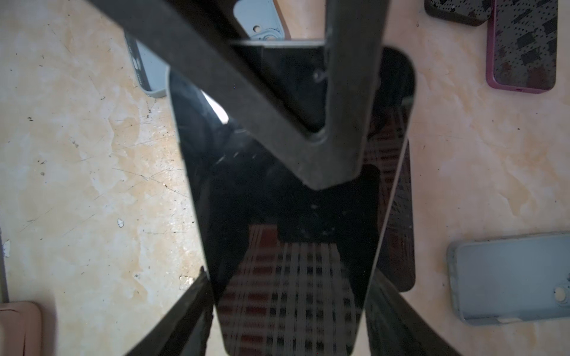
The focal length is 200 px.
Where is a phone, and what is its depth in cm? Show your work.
Position in the image: (476, 12)
Edge pixels: (427, 13), (490, 13)
Size in pixels = 490 − 427 = 63 px
Actual size ≈ 6.9 cm
Depth = focal length × actual size ÷ size in pixels = 200 × 6.9 ÷ 63 = 21.9 cm
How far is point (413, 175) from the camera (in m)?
0.21
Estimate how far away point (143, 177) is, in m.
0.19
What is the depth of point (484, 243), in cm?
20.2
